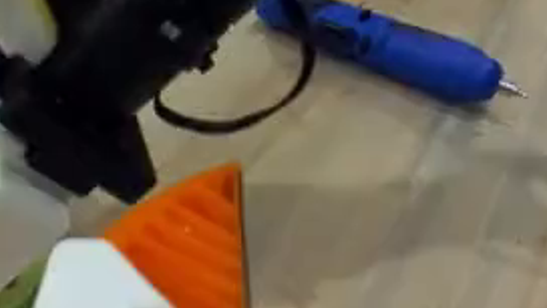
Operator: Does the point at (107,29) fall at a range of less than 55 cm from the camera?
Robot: yes
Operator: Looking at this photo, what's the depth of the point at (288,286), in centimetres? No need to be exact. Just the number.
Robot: 39
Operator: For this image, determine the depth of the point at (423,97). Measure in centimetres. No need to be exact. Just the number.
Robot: 58
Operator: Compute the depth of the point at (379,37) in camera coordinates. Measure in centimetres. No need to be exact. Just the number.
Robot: 58
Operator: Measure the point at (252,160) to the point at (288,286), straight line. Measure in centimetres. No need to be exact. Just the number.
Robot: 11
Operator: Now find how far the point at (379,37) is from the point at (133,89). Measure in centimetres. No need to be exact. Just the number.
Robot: 35
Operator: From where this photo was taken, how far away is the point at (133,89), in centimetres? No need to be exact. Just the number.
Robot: 27
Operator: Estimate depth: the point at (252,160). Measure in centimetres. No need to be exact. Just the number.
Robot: 47
